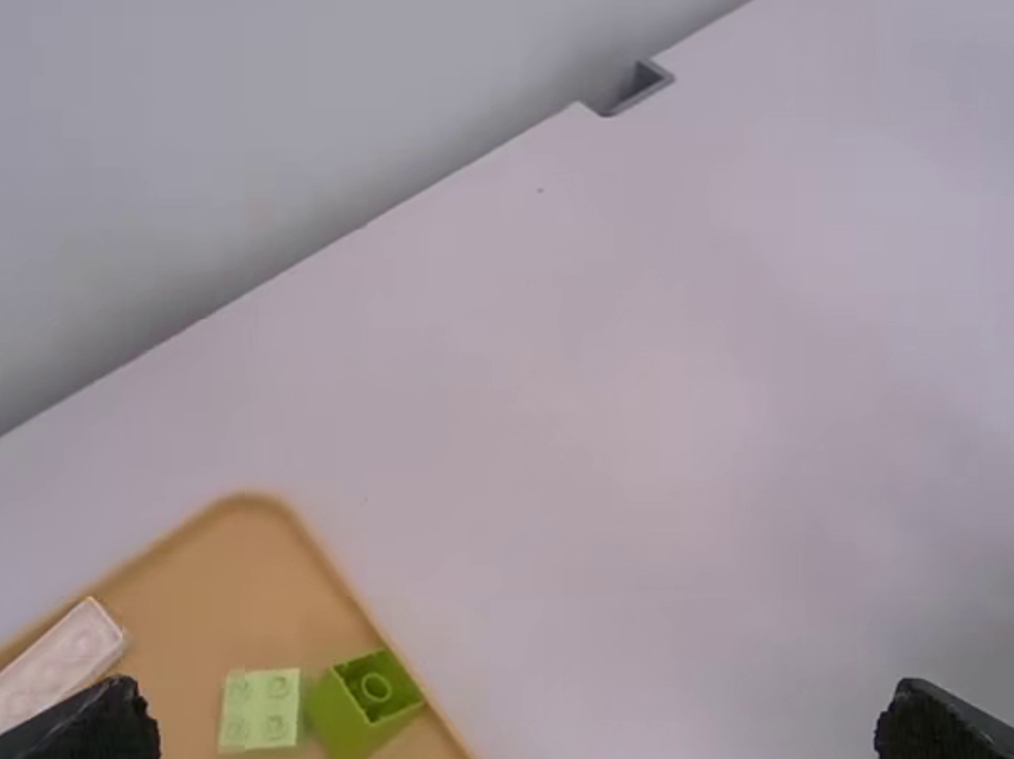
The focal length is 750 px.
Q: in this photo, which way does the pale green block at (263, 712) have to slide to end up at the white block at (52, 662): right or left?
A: left
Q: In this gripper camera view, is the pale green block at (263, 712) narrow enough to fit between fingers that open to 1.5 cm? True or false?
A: false
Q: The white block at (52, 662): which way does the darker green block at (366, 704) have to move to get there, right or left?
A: left
